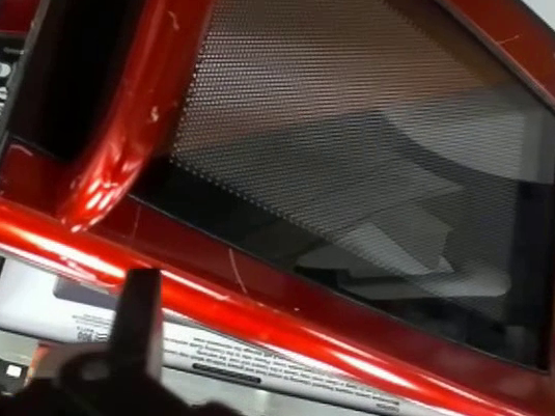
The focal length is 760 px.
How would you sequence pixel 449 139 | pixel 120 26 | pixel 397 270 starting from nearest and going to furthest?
pixel 120 26, pixel 397 270, pixel 449 139

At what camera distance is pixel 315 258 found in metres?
0.36

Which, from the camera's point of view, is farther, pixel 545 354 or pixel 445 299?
pixel 545 354

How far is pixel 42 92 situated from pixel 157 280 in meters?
0.15

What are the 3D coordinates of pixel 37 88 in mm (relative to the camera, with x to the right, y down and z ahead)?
(-88, -44, 274)

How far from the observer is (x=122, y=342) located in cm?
12.4

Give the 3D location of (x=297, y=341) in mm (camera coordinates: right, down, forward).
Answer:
(8, 60, 340)

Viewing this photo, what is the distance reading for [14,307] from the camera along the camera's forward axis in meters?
0.52

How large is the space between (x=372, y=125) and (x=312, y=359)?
137 mm

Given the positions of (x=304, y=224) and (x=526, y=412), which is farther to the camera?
(x=526, y=412)

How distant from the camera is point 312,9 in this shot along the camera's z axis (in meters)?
0.40

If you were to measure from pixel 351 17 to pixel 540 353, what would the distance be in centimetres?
23.4

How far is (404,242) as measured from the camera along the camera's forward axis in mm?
417

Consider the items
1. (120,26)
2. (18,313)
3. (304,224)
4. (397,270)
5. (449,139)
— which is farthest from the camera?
(18,313)

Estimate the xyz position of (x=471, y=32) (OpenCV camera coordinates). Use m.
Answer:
(0.118, -0.107, 0.473)

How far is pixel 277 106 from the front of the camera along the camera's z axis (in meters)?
0.37

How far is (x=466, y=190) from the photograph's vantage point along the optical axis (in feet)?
1.52

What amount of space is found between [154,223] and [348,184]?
0.13m

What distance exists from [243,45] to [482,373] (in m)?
0.22

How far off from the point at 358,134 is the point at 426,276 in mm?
87

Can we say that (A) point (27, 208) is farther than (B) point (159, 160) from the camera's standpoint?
No

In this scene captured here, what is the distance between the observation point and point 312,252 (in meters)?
0.36

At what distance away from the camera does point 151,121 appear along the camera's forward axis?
0.885 ft
